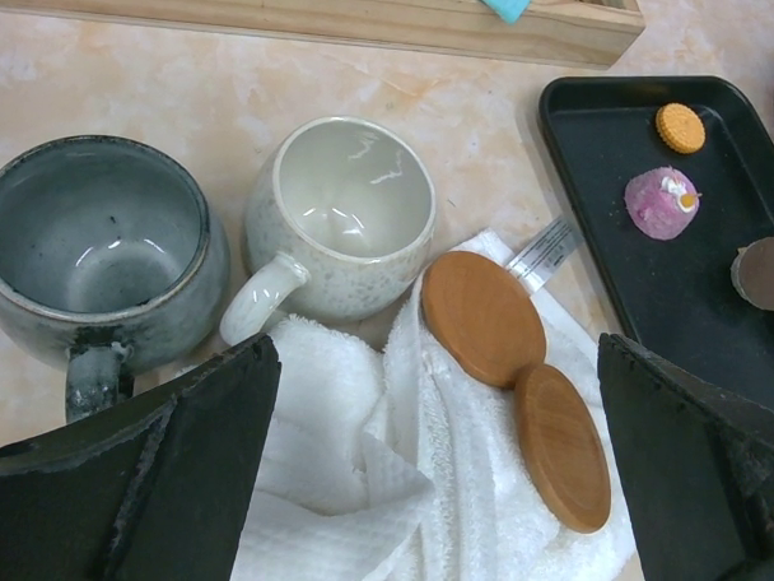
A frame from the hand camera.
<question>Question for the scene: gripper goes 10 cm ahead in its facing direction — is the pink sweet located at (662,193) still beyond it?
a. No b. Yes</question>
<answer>b.</answer>
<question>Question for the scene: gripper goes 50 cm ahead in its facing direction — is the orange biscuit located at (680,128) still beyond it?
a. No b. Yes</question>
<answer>a.</answer>
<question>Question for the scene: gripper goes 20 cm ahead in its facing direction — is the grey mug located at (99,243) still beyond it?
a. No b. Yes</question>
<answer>a.</answer>
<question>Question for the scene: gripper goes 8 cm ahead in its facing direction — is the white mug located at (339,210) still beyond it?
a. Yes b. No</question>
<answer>a.</answer>
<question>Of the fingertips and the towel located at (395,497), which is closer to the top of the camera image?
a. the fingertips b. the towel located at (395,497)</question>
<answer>a.</answer>
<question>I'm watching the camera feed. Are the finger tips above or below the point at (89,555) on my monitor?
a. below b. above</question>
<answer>b.</answer>
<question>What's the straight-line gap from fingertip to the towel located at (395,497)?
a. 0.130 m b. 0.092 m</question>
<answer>b.</answer>
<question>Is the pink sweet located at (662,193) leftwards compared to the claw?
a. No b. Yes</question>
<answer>a.</answer>
